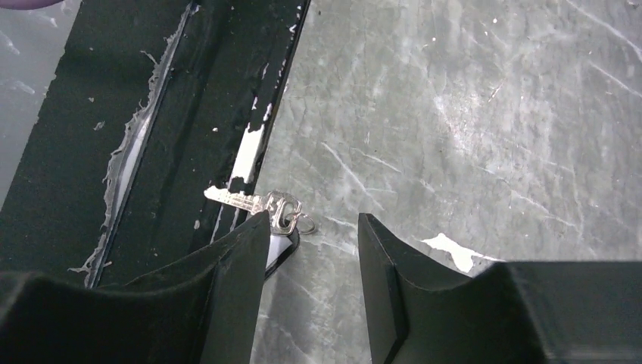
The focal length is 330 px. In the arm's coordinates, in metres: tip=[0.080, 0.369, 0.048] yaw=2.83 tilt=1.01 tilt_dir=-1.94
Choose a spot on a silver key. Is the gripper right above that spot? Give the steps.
Silver key: at (272, 202)
Spot straight below the gripper: (311, 222)
Gap right in the picture ≈ -0.021 m
Gap up in the picture ≈ 0.011 m
Picture right, in the arm's axes = (cos(yaw), sin(yaw)) = (cos(2.83), sin(2.83)) = (-0.952, 0.307)
Picture up, in the arm's axes = (-sin(yaw), cos(yaw)) = (-0.307, -0.952)
Move = gap right × picture right + gap up × picture up = -0.021 × (-0.952, 0.307) + 0.011 × (-0.307, -0.952) = (0.017, -0.017) m
Goal = tip + move = (0.080, 0.369) + (0.017, -0.017) = (0.097, 0.352) m
Distance to move = √(0.017² + (-0.017)²) = 0.024 m
Lined up (within 0.02 m)? 0.024 ≥ 0.02, so no
